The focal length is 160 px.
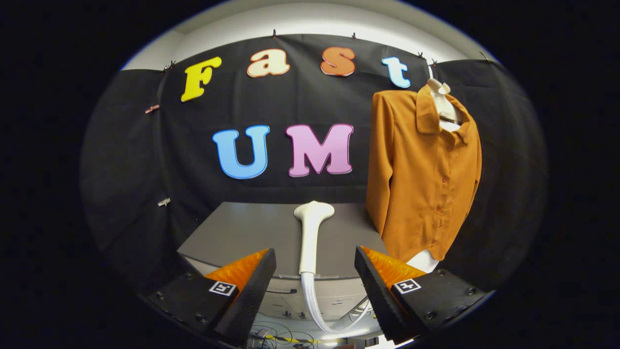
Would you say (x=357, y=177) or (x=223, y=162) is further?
(x=357, y=177)

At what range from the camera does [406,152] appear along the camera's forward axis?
339mm

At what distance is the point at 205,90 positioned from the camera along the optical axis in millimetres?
673

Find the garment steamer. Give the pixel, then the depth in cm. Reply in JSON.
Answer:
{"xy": [310, 239], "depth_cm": 34.9}

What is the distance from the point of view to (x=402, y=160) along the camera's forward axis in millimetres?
345

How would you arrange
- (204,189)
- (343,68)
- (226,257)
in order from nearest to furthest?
(226,257) < (343,68) < (204,189)

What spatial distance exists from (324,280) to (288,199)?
0.741 metres

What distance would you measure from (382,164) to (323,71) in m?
0.752

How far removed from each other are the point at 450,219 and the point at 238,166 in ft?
3.404

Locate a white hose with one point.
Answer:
[314,308]

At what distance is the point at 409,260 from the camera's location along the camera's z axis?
396 mm

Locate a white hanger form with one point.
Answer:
[443,105]

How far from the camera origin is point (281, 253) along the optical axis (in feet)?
1.062

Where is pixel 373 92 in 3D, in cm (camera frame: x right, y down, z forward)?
(37.1, -56.2, 79.4)

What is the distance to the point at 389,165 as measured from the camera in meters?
0.350

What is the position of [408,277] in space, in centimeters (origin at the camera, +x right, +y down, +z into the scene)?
(6.4, 7.6, 6.9)

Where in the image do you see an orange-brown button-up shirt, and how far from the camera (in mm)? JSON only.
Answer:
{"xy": [423, 179], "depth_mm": 351}

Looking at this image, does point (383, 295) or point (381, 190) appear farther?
point (381, 190)

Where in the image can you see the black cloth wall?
(144, 160)

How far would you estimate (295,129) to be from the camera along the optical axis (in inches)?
32.91

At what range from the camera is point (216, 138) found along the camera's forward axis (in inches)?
31.11

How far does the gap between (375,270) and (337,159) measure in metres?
0.835

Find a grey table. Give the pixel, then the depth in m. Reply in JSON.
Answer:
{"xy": [243, 234], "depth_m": 0.385}
